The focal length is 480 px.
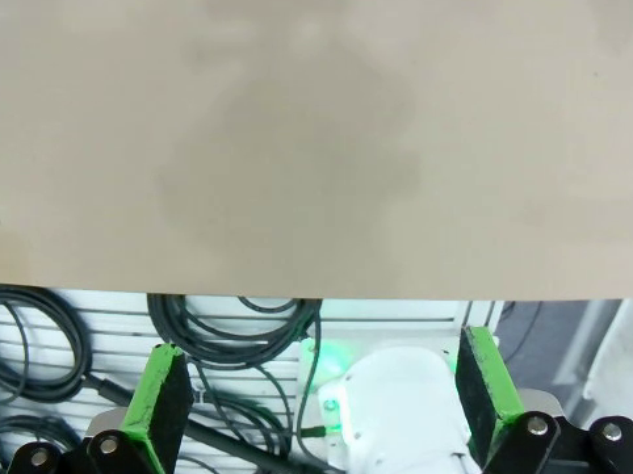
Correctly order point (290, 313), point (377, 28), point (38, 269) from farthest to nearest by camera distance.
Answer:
1. point (290, 313)
2. point (38, 269)
3. point (377, 28)

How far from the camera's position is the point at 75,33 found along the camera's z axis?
0.783ft

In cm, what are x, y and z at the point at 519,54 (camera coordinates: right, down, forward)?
(12.8, -11.6, 26.8)

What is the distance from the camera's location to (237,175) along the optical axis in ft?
0.944

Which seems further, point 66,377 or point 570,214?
point 66,377

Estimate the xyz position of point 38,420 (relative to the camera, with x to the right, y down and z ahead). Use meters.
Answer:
(-0.377, 0.249, 0.535)

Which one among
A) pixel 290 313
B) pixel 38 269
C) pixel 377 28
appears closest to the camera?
pixel 377 28

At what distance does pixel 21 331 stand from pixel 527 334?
5.004 ft

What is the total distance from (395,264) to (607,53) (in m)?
0.214

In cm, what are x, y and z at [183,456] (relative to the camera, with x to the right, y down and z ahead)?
(-18.5, 30.5, 59.6)

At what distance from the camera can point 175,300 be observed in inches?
18.78

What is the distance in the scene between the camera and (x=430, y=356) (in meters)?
0.528

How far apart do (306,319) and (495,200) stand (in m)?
0.263

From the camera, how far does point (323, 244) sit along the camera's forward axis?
31.3cm

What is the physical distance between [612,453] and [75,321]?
0.525 meters

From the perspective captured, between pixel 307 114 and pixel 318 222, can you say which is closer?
pixel 307 114

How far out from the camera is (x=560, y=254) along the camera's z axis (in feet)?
1.099

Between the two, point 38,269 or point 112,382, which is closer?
point 38,269

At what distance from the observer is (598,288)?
1.162ft

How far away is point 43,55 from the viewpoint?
24.1 centimetres

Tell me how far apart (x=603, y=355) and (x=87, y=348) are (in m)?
1.732

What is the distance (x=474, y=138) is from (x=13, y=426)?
0.643 m

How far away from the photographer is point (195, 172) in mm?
284
